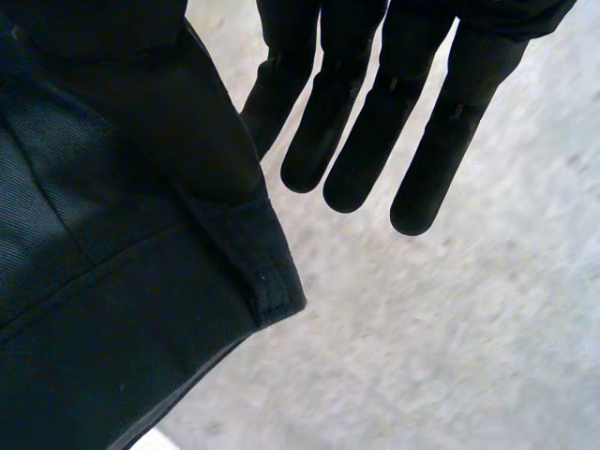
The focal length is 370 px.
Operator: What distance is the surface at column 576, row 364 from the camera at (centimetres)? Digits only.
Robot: 60.8
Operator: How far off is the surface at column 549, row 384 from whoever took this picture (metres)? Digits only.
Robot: 0.610
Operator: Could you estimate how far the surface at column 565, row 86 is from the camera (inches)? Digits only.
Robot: 24.3
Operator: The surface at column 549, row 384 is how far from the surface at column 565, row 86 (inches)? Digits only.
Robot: 19.8
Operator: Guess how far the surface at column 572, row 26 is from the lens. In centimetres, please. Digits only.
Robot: 60.4
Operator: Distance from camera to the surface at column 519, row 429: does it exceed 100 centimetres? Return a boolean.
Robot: false
